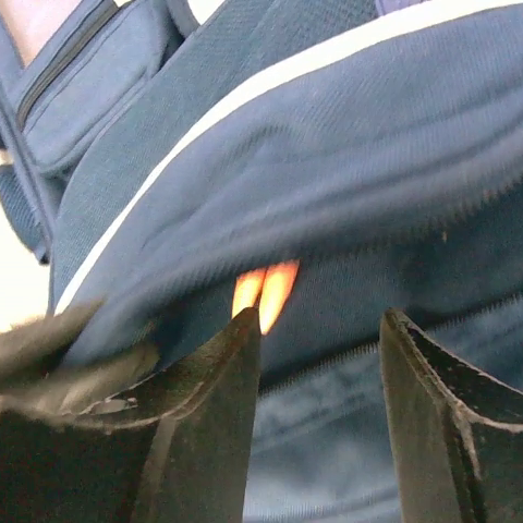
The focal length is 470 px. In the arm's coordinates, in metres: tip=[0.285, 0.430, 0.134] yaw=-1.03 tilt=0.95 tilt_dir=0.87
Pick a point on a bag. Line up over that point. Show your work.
Bag: pixel (502, 158)
Where the gripper would land: (340, 310)
Offset right in the image ~ 0.057 m
Offset up in the image ~ 0.035 m
Image right, in the arm's axes = (cos(yaw), sin(yaw)) = (cos(-1.03), sin(-1.03)) = (0.515, -0.857)
Image up, in the arm's axes = (-sin(yaw), cos(yaw)) = (0.857, 0.515)
Move = offset right * image right + offset up * image up = 0.057 * (0.515, -0.857) + 0.035 * (0.857, 0.515) = (0.059, -0.031) m
New position = tip + move = (0.285, 0.430) + (0.059, -0.031) = (0.344, 0.399) m
Distance to move = sqrt(0.059**2 + (-0.031)**2) = 0.067 m
Lined up before moving (within 0.02 m)? 0.067 >= 0.02, so no
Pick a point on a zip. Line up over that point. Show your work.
Zip: pixel (88, 33)
Where the gripper would land: (340, 310)
Offset right in the image ~ -0.141 m
Offset up in the image ~ 0.130 m
Image right, in the arm's axes = (cos(yaw), sin(yaw)) = (cos(-1.03), sin(-1.03)) = (0.515, -0.857)
Image up, in the arm's axes = (-sin(yaw), cos(yaw)) = (0.857, 0.515)
Move = offset right * image right + offset up * image up = -0.141 * (0.515, -0.857) + 0.130 * (0.857, 0.515) = (0.039, 0.188) m
New position = tip + move = (0.285, 0.430) + (0.039, 0.188) = (0.324, 0.618) m
Distance to move = sqrt(0.039**2 + 0.188**2) = 0.192 m
Lined up before moving (within 0.02 m)? 0.192 >= 0.02, so no
